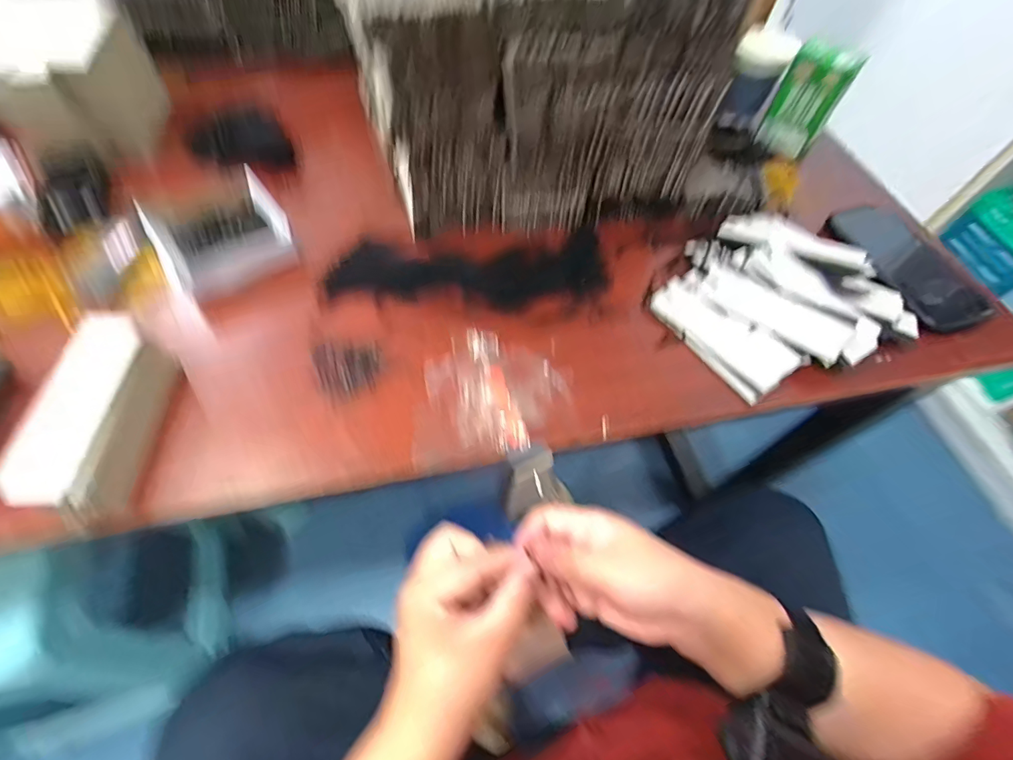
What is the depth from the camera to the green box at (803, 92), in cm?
54.0
